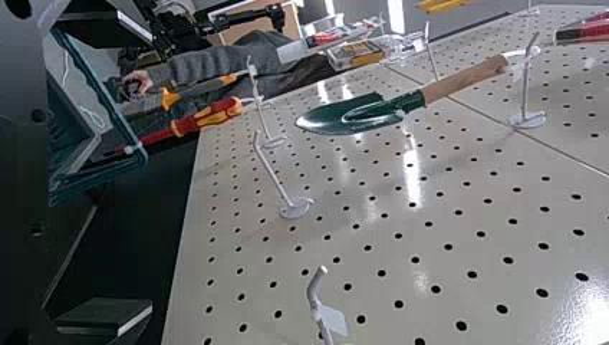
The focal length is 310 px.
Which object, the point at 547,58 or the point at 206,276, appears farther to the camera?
the point at 547,58

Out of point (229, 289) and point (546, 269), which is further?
point (229, 289)

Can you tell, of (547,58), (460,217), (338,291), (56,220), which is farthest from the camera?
(56,220)

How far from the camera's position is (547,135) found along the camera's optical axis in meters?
0.325

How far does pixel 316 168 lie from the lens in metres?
0.393

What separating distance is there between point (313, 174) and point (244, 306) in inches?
7.00

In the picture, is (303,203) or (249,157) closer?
(303,203)

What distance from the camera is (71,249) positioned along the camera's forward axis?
1.796ft

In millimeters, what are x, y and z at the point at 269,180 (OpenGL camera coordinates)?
(-52, -12, -402)

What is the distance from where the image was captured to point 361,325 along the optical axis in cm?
21.7

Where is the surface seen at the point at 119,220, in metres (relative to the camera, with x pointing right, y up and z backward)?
(-0.352, -0.092, -0.575)

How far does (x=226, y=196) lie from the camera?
0.401 m

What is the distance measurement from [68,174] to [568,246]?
0.508m

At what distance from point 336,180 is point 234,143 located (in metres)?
0.240

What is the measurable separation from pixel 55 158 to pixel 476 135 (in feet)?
1.862

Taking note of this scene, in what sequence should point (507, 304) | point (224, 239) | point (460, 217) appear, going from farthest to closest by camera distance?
point (224, 239)
point (460, 217)
point (507, 304)

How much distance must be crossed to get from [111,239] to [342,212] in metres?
0.442

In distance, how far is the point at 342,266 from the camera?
261 mm

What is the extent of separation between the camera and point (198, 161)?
0.510 meters

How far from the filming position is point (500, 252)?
0.233 meters

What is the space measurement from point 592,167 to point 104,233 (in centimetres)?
69.3

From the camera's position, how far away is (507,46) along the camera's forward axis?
54.6 centimetres

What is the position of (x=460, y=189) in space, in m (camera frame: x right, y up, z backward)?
(0.144, -0.017, -0.297)
